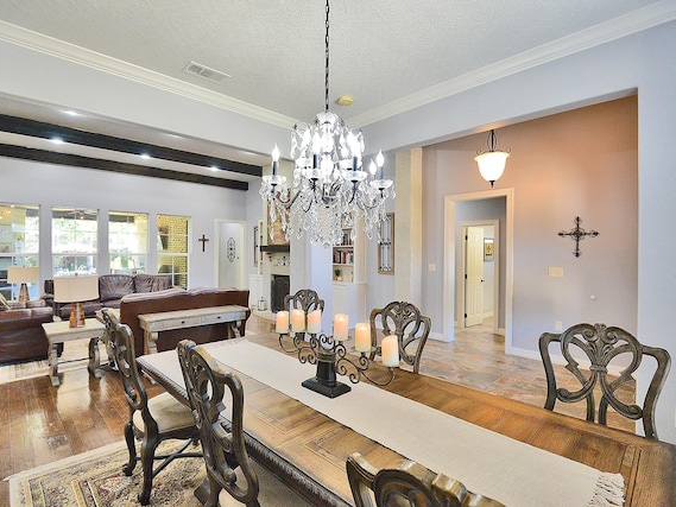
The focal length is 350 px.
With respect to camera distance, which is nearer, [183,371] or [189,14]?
[183,371]

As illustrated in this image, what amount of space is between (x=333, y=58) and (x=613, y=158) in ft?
11.2

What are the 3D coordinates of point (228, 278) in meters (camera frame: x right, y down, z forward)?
(-3.32, 0.75, 10.47)

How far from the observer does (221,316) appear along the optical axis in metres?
4.34

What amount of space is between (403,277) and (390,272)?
22.2 inches

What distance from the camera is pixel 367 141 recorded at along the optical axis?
4.04m

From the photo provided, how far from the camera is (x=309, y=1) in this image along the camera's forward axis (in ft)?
7.07

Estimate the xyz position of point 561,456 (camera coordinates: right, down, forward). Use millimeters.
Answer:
(744, 678, 1166)

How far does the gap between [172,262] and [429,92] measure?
7491 millimetres

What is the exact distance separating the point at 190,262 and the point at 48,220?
115 inches

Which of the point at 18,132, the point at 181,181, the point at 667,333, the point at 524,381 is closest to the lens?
the point at 667,333

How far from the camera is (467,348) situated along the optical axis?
5.07m

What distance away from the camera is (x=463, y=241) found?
21.4 ft

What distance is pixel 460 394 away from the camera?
167cm

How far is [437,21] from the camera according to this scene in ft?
7.69

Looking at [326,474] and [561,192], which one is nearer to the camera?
[326,474]

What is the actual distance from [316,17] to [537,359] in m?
4.56

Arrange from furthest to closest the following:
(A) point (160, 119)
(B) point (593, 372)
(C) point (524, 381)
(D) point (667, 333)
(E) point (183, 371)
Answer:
(C) point (524, 381) > (A) point (160, 119) > (D) point (667, 333) > (B) point (593, 372) > (E) point (183, 371)

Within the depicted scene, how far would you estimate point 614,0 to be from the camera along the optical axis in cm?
216

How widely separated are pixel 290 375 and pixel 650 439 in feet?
4.97

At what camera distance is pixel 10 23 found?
7.71 ft

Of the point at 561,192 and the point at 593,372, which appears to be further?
the point at 561,192

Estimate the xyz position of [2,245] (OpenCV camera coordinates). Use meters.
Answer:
(-6.27, -0.16, 6.40)
